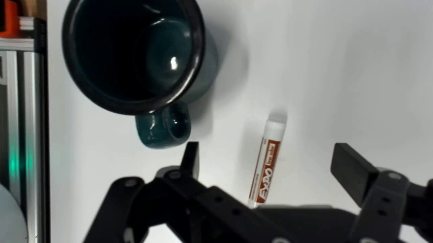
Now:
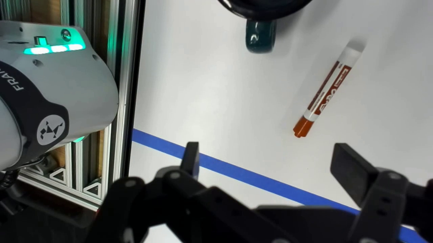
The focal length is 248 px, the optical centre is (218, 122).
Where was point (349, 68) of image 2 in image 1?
[277, 142]
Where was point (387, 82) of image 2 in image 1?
[323, 149]
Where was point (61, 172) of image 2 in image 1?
out of view
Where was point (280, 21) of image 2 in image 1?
[192, 105]
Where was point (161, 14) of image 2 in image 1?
[68, 124]
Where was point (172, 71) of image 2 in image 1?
[88, 184]
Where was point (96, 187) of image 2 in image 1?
out of view
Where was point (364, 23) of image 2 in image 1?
[277, 94]
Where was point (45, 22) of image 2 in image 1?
out of view
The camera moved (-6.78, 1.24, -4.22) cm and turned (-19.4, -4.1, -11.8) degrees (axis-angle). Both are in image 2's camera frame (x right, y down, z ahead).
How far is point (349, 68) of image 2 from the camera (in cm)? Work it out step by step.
Match in image 1: (277, 142)
Lens distortion: small
Corrected for the turn = (277, 142) rotated by (19.4, 4.1, 11.8) degrees = (301, 71)
Shift in x = 301 − 349 = -48 px
Pixels from centre = 301 − 218 = 83 px
Depth = (focal length × move right − pixels from centre × move ahead) / shift = (248 × (-6.78) − 83 × (-4.22)) / (-48) = (-1681.44 − (-350.26)) / (-48) = -1331.18 / (-48) = 27.7 cm
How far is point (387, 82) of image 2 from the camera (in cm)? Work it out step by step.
Match in image 1: (323, 149)
Lens distortion: small
Corrected for the turn = (323, 149) rotated by (19.4, 4.1, 11.8) degrees = (346, 88)
Shift in x = 346 − 387 = -41 px
Pixels from centre = 346 − 218 = 128 px
Depth = (focal length × move right − pixels from centre × move ahead) / shift = (248 × (-6.78) − 128 × (-4.22)) / (-41) = (-1681.44 − (-540.16)) / (-41) = -1141.28 / (-41) = 27.8 cm
